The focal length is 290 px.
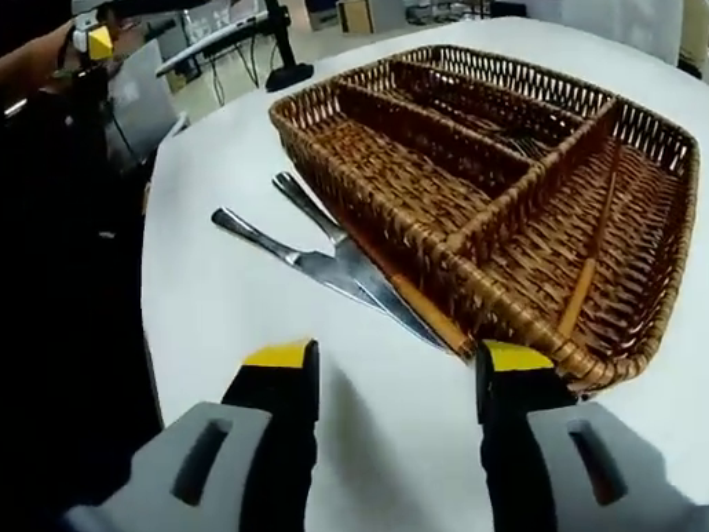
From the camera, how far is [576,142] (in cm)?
13.8

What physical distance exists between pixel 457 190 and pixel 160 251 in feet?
0.938

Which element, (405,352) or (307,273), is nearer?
(405,352)

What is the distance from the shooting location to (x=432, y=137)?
0.200 m

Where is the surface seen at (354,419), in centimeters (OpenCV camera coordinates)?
(-0.2, 7.8, 13.2)

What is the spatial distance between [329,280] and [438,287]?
7.3cm

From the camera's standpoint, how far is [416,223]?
0.414 feet

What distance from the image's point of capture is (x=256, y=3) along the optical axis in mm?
395

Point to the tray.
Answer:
(653, 133)

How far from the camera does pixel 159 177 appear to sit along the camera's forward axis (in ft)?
1.219

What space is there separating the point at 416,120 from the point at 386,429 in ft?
0.695

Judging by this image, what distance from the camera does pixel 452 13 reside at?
3.485m

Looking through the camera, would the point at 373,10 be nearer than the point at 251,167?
No

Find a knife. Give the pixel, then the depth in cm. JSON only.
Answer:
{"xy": [351, 263], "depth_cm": 18.6}

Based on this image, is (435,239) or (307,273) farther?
(307,273)

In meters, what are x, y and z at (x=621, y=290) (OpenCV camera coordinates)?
(0.151, 0.022, 0.116)

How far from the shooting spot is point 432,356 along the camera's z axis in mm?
141

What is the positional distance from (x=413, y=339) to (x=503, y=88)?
0.219 meters

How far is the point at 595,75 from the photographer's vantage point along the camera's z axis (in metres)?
0.280
